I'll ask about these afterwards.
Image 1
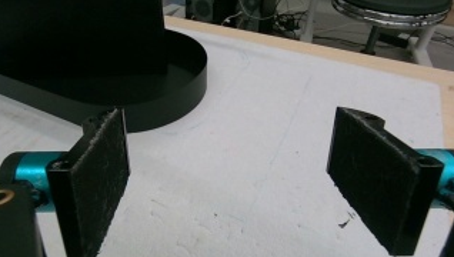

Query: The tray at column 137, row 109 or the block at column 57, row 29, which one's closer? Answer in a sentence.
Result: For the block at column 57, row 29 versus the tray at column 137, row 109, closer to the camera is the tray.
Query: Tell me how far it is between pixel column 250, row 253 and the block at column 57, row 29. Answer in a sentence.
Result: The estimated distance from the block at column 57, row 29 to pixel column 250, row 253 is 273mm.
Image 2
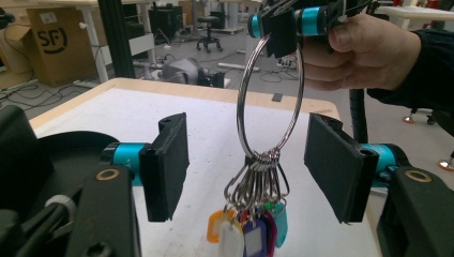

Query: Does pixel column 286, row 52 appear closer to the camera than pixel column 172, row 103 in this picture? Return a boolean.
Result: True
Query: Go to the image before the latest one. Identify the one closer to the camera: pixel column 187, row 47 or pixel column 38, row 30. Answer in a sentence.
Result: When pixel column 187, row 47 and pixel column 38, row 30 are compared by distance to the camera, the closer is pixel column 38, row 30.
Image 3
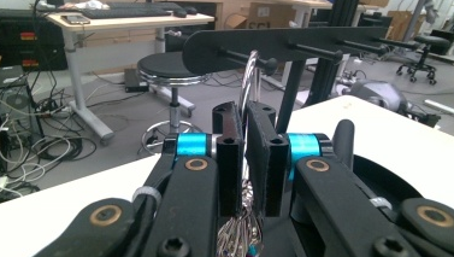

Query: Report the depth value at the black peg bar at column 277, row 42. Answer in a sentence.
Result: The black peg bar at column 277, row 42 lies at roughly 184mm from the camera.
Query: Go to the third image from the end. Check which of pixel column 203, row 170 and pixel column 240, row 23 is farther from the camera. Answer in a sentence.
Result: Of the two, pixel column 203, row 170 and pixel column 240, row 23, the farther is pixel column 240, row 23.
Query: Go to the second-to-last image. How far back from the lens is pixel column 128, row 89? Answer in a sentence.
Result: The camera sees pixel column 128, row 89 at a depth of 581mm.
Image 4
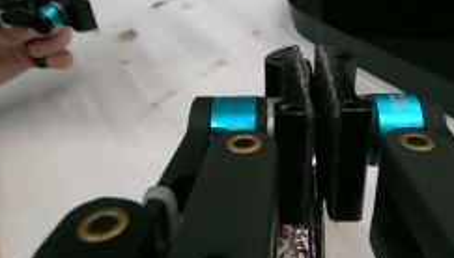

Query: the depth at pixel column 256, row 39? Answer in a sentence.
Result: Pixel column 256, row 39 appears at a camera distance of 380mm.
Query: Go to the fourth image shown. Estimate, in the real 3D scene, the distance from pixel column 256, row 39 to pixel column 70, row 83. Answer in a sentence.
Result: The straight-line distance between pixel column 256, row 39 and pixel column 70, row 83 is 192mm.
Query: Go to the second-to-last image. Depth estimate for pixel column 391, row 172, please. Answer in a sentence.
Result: Pixel column 391, row 172 lies at roughly 327mm from the camera.
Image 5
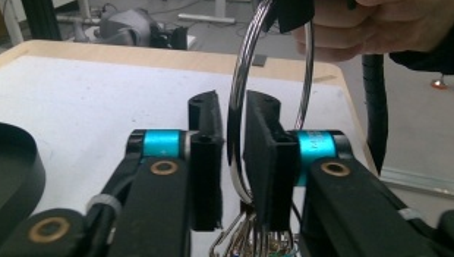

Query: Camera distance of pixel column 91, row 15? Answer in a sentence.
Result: Seen from the camera, pixel column 91, row 15 lies at a depth of 2505mm.
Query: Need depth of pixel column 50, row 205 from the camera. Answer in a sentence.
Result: The depth of pixel column 50, row 205 is 252mm.
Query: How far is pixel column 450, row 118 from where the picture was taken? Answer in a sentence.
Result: Pixel column 450, row 118 is at a depth of 1549mm.
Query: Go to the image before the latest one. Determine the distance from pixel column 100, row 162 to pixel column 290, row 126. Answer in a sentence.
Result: The distance separating pixel column 100, row 162 and pixel column 290, row 126 is roughly 263mm.
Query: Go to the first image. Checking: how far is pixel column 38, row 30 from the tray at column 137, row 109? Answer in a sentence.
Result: The Euclidean distance from pixel column 38, row 30 to the tray at column 137, row 109 measures 145mm.
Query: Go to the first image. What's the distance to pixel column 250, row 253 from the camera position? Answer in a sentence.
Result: The distance between the camera and pixel column 250, row 253 comes out to 187mm.
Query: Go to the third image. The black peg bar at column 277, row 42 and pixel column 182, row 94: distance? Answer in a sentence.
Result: The real-world distance between the black peg bar at column 277, row 42 and pixel column 182, row 94 is approximately 1894mm.
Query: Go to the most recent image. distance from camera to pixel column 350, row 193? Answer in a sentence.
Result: From where the picture was taken, pixel column 350, row 193 is about 66mm away.
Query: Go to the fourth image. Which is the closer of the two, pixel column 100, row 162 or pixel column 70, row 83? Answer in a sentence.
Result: In the comparison between pixel column 100, row 162 and pixel column 70, row 83, the closer to the camera is pixel column 100, row 162.
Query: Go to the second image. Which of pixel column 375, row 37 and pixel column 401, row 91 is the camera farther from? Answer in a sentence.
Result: When pixel column 375, row 37 and pixel column 401, row 91 are compared by camera distance, the farther is pixel column 401, row 91.
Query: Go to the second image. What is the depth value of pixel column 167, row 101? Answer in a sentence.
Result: The photo places pixel column 167, row 101 at a depth of 491mm.
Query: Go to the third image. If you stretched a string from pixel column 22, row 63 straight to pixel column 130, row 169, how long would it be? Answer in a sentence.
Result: The segment joining pixel column 22, row 63 and pixel column 130, row 169 has a length of 2389mm.
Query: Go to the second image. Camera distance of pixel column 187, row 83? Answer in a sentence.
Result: The estimated depth of pixel column 187, row 83 from the camera is 1885mm.
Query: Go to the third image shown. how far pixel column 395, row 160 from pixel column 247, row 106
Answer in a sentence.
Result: The segment joining pixel column 395, row 160 and pixel column 247, row 106 has a length of 394mm.
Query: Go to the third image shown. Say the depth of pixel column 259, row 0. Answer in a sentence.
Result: The camera sees pixel column 259, row 0 at a depth of 2318mm.
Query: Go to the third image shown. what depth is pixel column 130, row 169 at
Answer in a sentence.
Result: The depth of pixel column 130, row 169 is 348mm.
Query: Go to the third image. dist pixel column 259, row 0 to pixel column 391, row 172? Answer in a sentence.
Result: The 3D distance between pixel column 259, row 0 and pixel column 391, row 172 comes to 2325mm.
